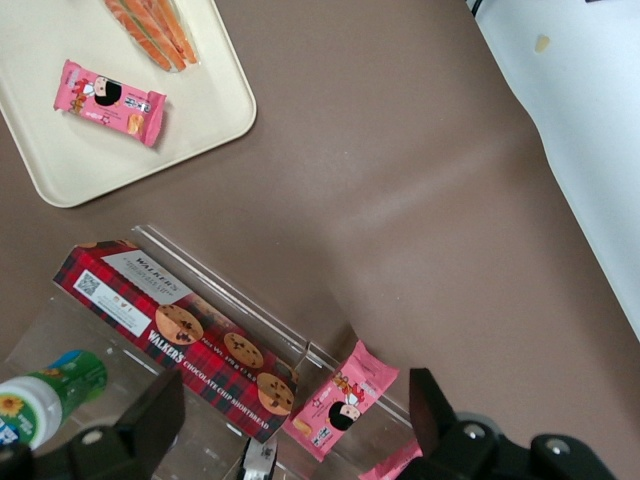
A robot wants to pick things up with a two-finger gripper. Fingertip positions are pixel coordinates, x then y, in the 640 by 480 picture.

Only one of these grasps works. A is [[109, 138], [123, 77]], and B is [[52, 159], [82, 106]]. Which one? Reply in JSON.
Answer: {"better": "A", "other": "finger_hits_object"}

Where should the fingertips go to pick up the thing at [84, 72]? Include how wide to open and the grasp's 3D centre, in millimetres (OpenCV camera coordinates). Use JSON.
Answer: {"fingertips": [[108, 138], [128, 79]], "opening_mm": 70, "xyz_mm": [-230, -147, 427]}

